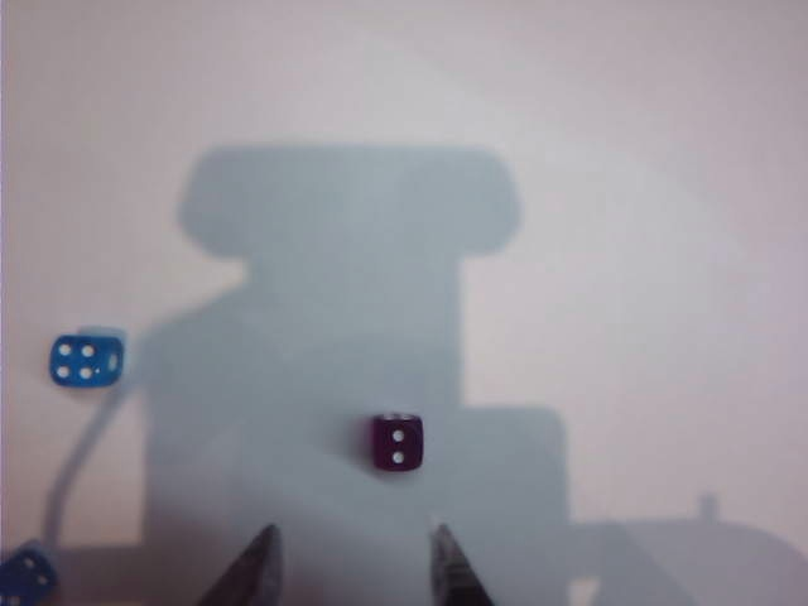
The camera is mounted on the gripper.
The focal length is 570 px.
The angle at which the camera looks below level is 85 degrees.
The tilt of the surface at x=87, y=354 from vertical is 77 degrees.
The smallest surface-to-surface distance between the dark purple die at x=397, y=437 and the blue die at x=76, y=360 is 5.9 centimeters.
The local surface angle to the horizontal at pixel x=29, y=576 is 50 degrees.
